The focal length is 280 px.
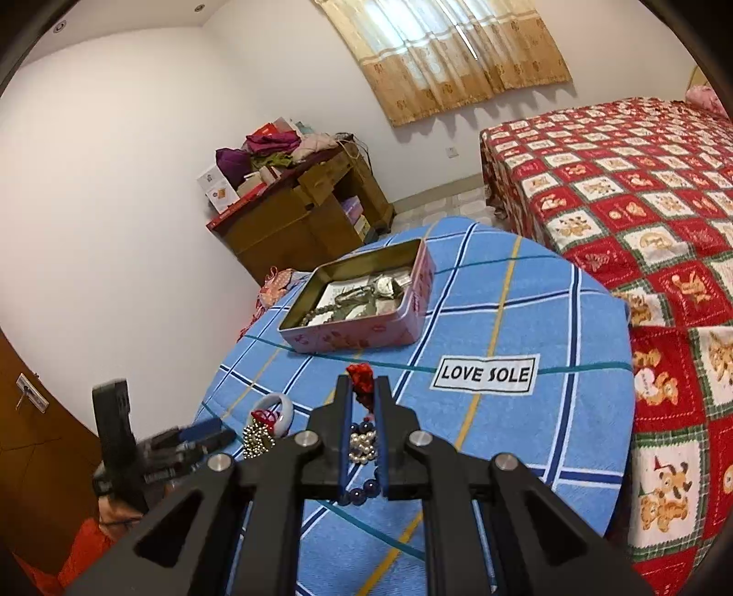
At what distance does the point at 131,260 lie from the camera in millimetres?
972

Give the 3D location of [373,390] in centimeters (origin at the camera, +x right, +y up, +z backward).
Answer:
(0.7, -3.5, -12.3)

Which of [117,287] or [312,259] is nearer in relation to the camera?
[117,287]

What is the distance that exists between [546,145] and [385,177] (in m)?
1.774

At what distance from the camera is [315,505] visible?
20.5 centimetres

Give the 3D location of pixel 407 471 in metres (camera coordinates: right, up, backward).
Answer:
(0.014, -0.044, -0.068)

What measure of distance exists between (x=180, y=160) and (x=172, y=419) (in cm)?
140.6

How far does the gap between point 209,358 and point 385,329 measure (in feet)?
4.152

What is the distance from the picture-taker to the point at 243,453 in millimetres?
290

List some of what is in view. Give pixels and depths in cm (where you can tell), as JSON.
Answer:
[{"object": "pink rectangular tin", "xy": [367, 330], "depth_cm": 31.6}, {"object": "blue checked cloth", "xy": [573, 321], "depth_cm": 18.3}, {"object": "red knotted cord", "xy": [361, 376]}]

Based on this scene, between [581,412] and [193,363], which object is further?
[193,363]

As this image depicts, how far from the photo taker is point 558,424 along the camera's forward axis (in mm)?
145

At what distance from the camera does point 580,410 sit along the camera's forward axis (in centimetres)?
13.9

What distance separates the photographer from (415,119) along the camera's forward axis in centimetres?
169.5

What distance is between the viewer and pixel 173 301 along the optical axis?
1.155 metres

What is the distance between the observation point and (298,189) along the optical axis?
1183mm

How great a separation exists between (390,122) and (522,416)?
2.241 m

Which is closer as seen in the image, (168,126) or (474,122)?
(168,126)
